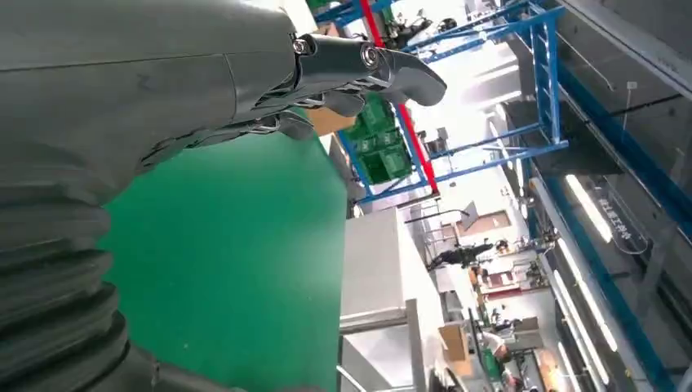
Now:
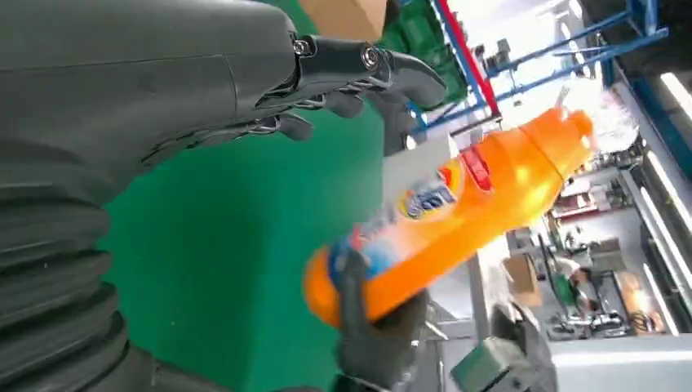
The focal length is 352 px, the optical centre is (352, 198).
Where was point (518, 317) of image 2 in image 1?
[451, 383]
